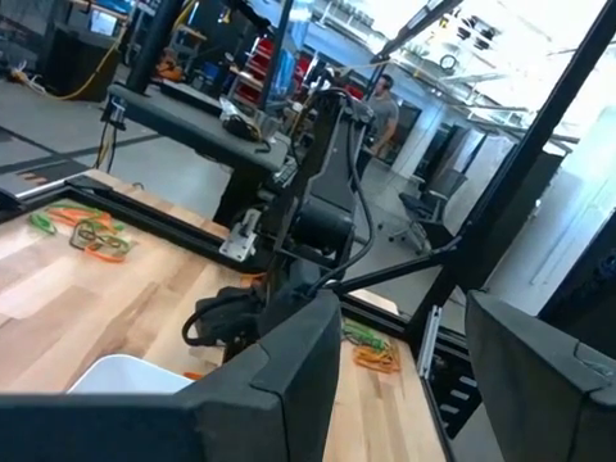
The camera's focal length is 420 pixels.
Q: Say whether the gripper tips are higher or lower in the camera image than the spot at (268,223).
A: lower
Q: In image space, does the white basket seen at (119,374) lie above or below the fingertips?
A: below
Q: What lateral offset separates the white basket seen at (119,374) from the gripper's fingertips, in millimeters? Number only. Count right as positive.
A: -245
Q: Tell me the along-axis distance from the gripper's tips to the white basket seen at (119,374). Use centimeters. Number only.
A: 22.5
